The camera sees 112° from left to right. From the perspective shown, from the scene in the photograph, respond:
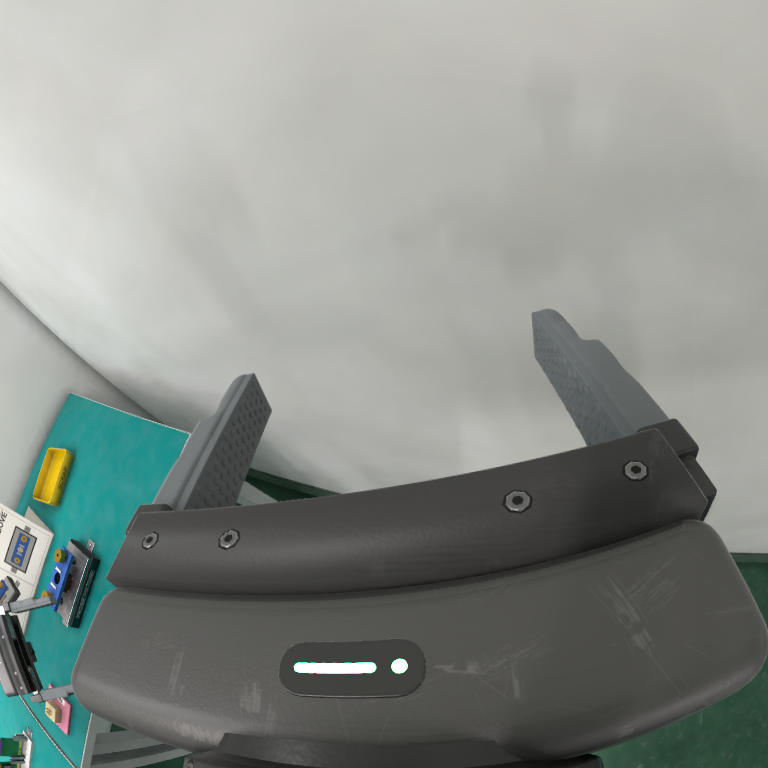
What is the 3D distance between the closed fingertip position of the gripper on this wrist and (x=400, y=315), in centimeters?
23.6

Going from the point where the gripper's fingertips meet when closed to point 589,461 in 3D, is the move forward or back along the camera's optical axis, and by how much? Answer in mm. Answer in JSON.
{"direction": "back", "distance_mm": 94}

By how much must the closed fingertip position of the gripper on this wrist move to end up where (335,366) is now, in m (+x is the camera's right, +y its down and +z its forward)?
(-0.067, -0.015, 0.358)

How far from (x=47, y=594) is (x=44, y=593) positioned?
1.3 centimetres

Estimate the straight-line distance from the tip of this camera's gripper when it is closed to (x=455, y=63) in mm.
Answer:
173

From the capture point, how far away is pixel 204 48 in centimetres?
17.7

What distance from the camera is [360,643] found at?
4.2 cm

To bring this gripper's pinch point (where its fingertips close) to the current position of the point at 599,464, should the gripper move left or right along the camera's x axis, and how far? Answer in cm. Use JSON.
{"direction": "right", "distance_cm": 3.2}

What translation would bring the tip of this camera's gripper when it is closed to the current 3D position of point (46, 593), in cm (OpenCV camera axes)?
(-64.2, 40.4, 32.3)

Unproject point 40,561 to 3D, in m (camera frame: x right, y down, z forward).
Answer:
(-0.774, 0.400, 0.585)

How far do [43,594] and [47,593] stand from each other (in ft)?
0.053

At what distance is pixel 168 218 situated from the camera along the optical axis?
33.9cm

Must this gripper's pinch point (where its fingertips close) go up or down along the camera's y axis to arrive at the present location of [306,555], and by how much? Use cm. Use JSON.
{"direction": "down", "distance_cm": 3.5}

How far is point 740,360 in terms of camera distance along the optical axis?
0.264 metres

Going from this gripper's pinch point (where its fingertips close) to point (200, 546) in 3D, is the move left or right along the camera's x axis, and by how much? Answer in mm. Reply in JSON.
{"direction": "left", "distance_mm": 38}

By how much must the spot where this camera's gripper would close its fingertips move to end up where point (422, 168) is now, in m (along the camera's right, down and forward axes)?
(0.022, -0.136, 0.083)

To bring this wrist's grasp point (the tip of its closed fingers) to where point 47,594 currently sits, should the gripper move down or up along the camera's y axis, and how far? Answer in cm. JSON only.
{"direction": "down", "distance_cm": 40.5}

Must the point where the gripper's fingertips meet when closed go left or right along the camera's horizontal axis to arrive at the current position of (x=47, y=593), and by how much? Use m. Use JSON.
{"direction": "left", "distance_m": 0.639}

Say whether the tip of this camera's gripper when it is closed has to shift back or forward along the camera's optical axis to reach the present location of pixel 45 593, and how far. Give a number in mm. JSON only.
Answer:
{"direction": "forward", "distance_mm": 323}
